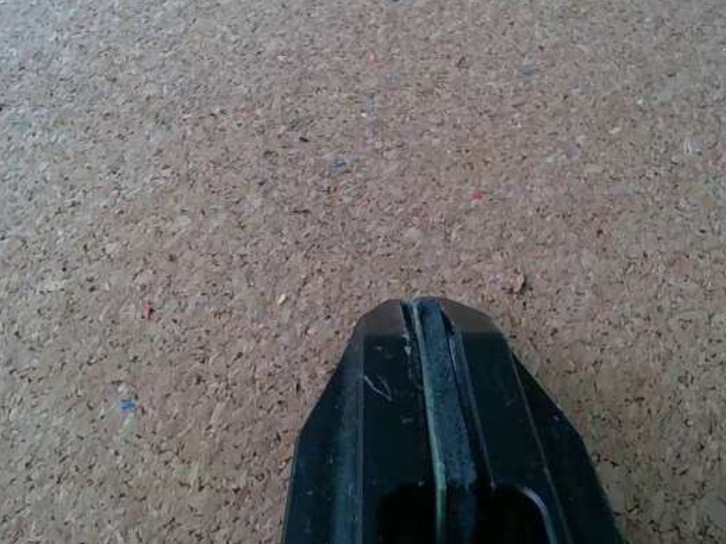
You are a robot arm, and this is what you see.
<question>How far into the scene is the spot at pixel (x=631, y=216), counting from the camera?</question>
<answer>0.119 metres.</answer>
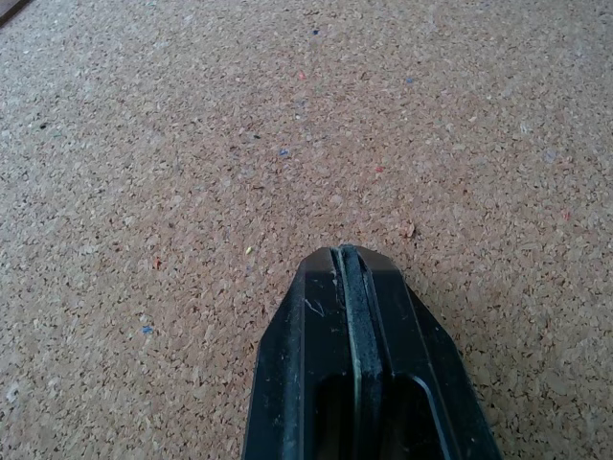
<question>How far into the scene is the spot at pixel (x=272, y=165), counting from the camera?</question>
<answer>0.125 metres.</answer>
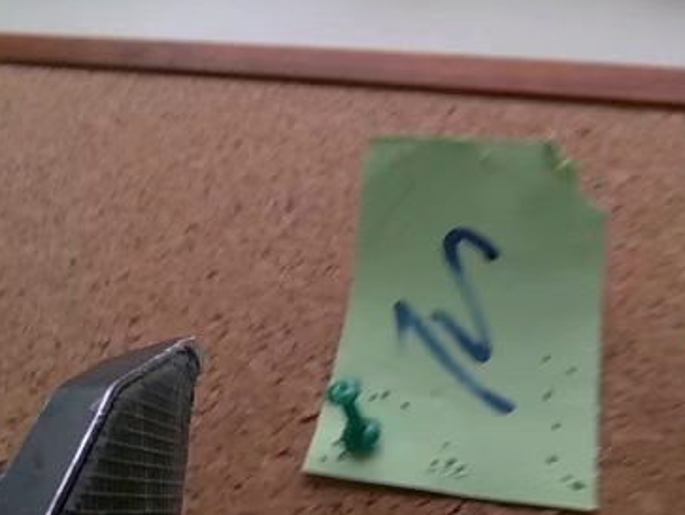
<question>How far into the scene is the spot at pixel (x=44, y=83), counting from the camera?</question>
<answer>0.264 metres.</answer>
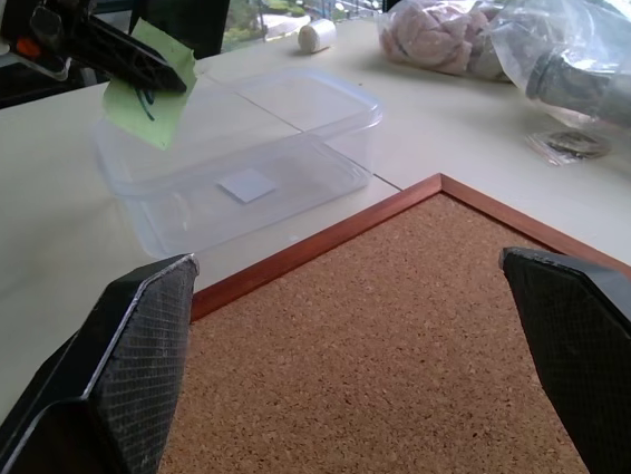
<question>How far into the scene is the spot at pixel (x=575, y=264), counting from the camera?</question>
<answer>0.078 metres.</answer>
